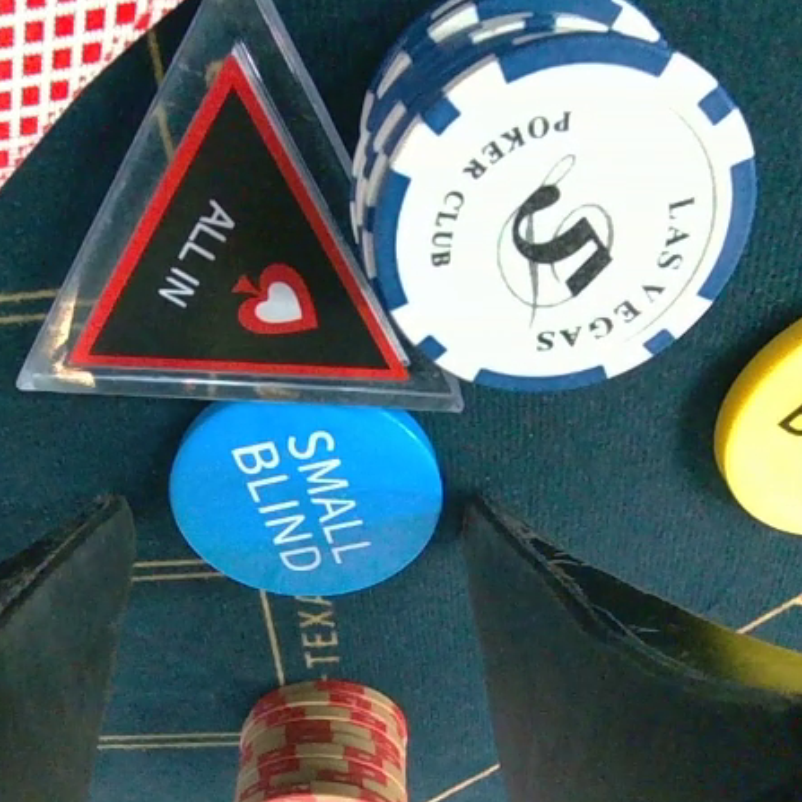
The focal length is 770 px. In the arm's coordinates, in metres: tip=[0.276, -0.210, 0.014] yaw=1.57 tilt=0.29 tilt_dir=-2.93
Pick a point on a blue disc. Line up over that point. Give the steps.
Blue disc: pixel (307, 497)
Going straight down, the gripper lands at: (288, 509)
Gap right in the image ≈ 0.004 m
Gap up in the image ≈ 0.008 m
Image right, in the arm's axes = (cos(yaw), sin(yaw)) = (cos(1.57), sin(1.57)) = (0.001, 1.000)
Image up, in the arm's axes = (-sin(yaw), cos(yaw)) = (-1.000, 0.001)
Move = gap right × image right + gap up × image up = 0.004 × (0.001, 1.000) + 0.008 × (-1.000, 0.001) = (-0.008, 0.004) m
Target = tip + move = (0.276, -0.210) + (-0.008, 0.004) = (0.268, -0.206) m
Distance to move = √((-0.008)² + 0.004²) = 0.009 m
Already lined up (within 0.02 m)? 0.009 < 0.02, so yes
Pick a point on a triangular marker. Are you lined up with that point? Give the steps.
Triangular marker: pixel (226, 255)
Going straight down, the gripper lands at: (288, 509)
Gap right in the image ≈ -0.007 m
Gap up in the image ≈ 0.056 m
Image right, in the arm's axes = (cos(yaw), sin(yaw)) = (cos(1.57), sin(1.57)) = (0.001, 1.000)
Image up, in the arm's axes = (-sin(yaw), cos(yaw)) = (-1.000, 0.001)
Move = gap right × image right + gap up × image up = -0.007 × (0.001, 1.000) + 0.056 × (-1.000, 0.001) = (-0.056, -0.007) m
Target = tip + move = (0.276, -0.210) + (-0.056, -0.007) = (0.220, -0.217) m
Distance to move = √((-0.056)² + (-0.007)²) = 0.056 m
Lined up (within 0.02 m)? 0.056 ≥ 0.02, so no
